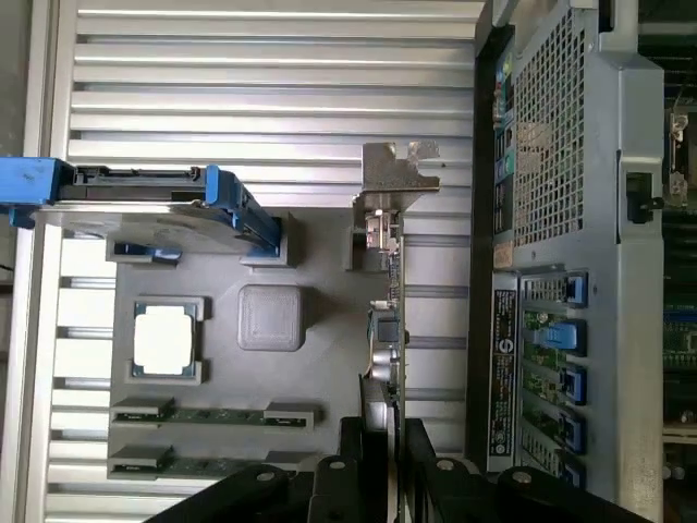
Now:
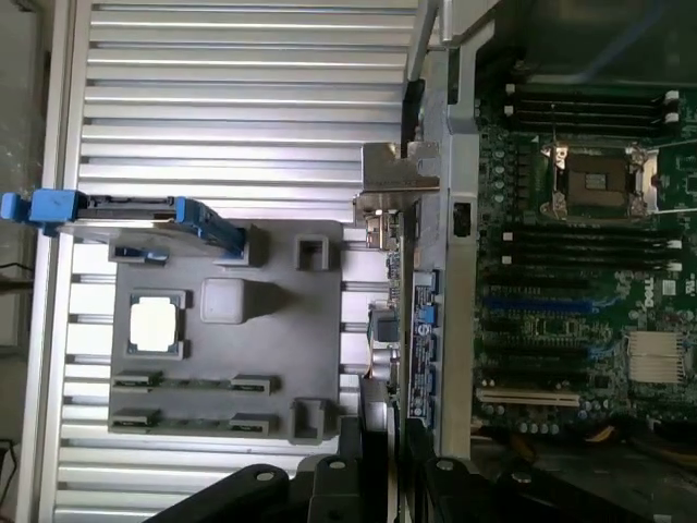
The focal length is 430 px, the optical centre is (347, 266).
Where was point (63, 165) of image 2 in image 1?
[49, 140]
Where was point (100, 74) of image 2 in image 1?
[93, 28]
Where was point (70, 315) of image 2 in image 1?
[58, 328]
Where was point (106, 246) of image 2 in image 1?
[103, 242]
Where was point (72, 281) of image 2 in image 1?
[61, 286]
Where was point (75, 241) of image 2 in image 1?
[64, 235]
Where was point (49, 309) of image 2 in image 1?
[32, 320]
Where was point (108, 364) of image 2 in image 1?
[106, 389]
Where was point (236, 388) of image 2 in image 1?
[271, 422]
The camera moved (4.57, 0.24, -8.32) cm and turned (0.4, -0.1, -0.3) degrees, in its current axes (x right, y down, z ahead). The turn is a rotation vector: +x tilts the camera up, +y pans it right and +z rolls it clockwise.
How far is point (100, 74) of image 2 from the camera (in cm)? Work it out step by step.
Same point in image 1: (93, 28)
Lens distortion: small
Corrected for the turn = (93, 28) rotated by (-0.4, 0.1, 0.3) degrees = (96, 31)
Disparity in y = 31 - 74 = -43 px
Pixels from centre = 31 - 266 = -235 px
Depth = (focal length * move down - pixels from centre * move ahead) / disparity = (430 * 0.24 - (-235) * (-8.32)) / (-43) = (103.2 - 1955.2) / (-43) = -1852 / (-43) = 43.1 cm
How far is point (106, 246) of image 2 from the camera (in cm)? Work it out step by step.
Same point in image 1: (103, 242)
Lens distortion: small
Corrected for the turn = (103, 242) rotated by (-0.4, 0.1, 0.3) degrees = (104, 244)
Disparity in x = 104 - 106 = -2 px, too small to triangulate
Depth by eye ~ 42.4 cm
